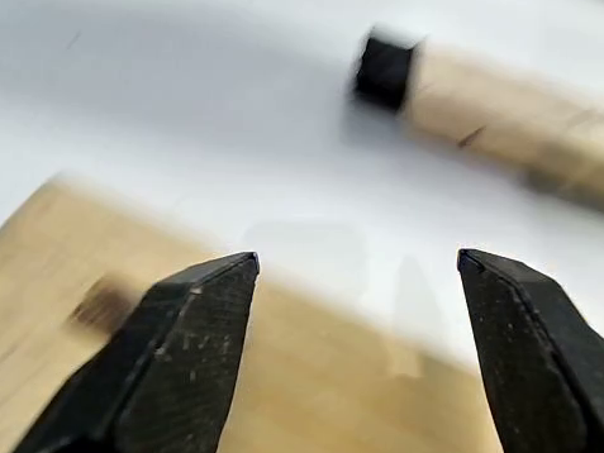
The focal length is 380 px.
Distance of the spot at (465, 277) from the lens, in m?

0.089 m

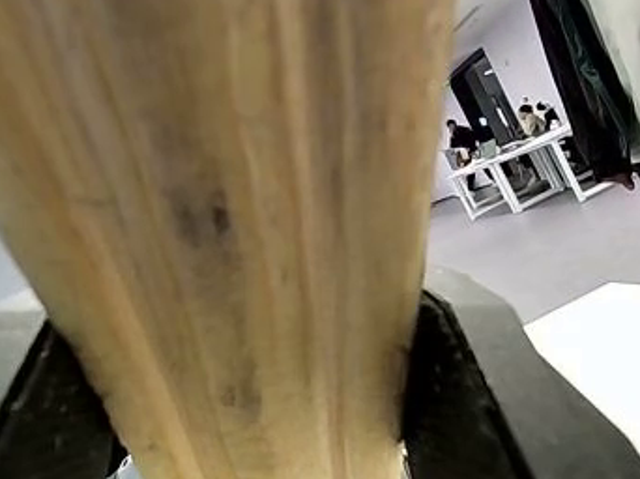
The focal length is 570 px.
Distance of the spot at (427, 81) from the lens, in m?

0.057 m

